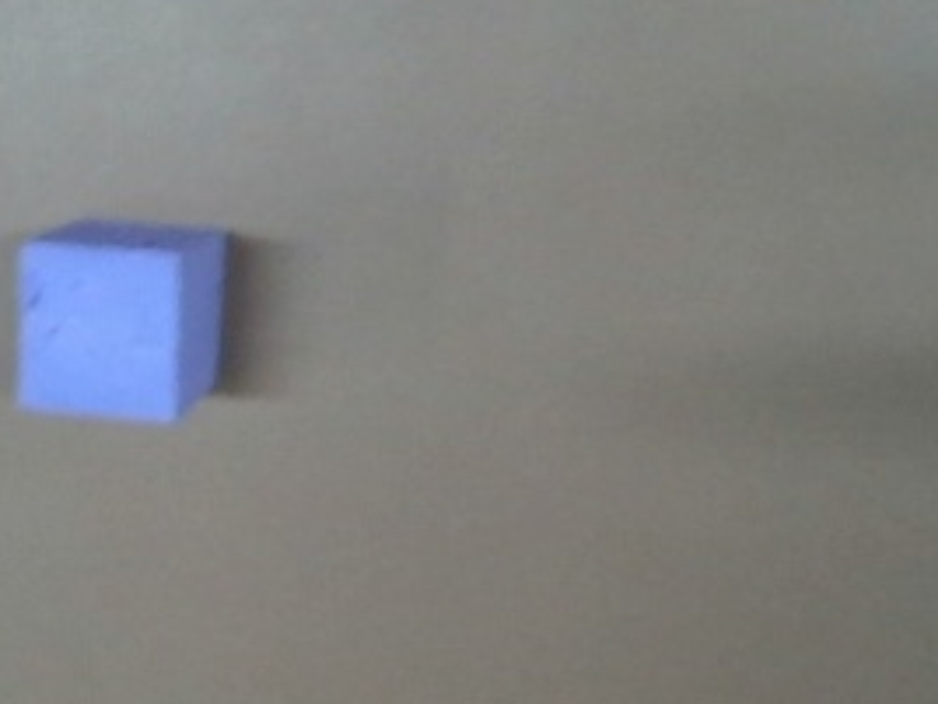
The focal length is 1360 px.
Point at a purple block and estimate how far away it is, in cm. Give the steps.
Location: (120, 295)
Edge pixels: (19, 313), (218, 327)
Size in pixels = sqrt((218 - 19)^2 + (327 - 313)^2) = 199 px
Real size ≈ 7.3 cm
Depth = focal length * real size / size in pixels = 1360 * 7.3 / 199 = 49.9 cm
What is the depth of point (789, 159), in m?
0.485
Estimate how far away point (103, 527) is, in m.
0.561
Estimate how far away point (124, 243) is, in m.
0.485
